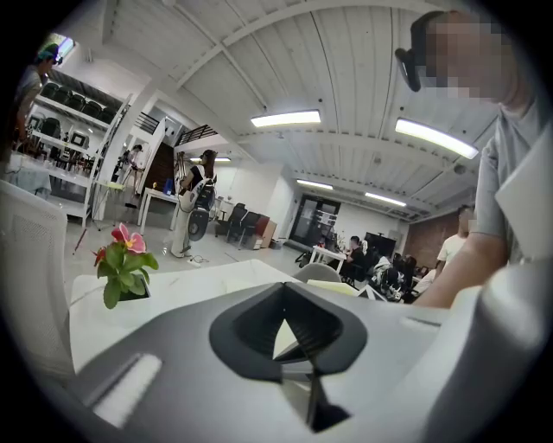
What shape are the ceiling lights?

Long rectangles

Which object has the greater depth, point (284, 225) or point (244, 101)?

Point (284, 225)

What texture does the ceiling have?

Ridged, with parallel lines

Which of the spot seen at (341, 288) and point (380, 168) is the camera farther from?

Point (380, 168)

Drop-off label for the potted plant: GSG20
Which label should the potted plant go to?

The potted plant should go to GSG20.

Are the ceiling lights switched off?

No, they're on.

